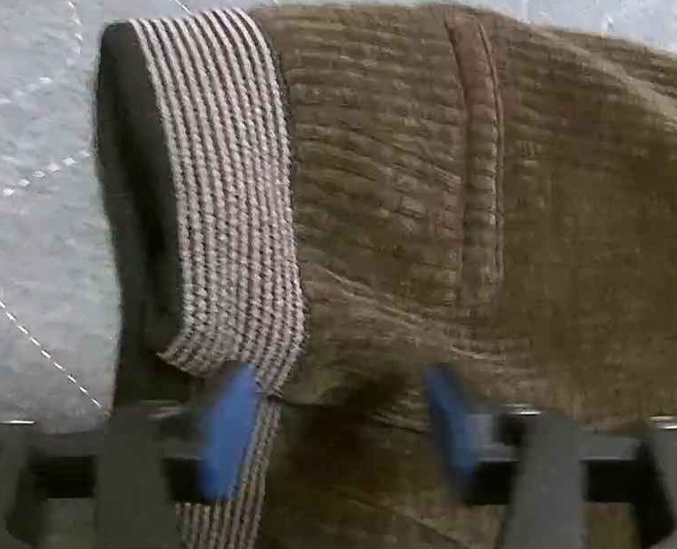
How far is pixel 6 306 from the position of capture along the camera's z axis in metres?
0.193

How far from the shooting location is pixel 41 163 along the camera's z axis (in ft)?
0.664

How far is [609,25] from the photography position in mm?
317

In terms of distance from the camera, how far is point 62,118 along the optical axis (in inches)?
8.13

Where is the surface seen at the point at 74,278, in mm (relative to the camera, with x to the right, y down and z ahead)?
(-85, 2, 202)

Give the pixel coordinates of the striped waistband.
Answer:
(228,190)

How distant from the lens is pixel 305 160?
0.556ft

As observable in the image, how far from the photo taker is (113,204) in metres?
0.206

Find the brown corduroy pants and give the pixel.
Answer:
(587,190)

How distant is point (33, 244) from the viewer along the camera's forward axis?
0.198 metres

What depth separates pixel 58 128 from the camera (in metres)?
0.206
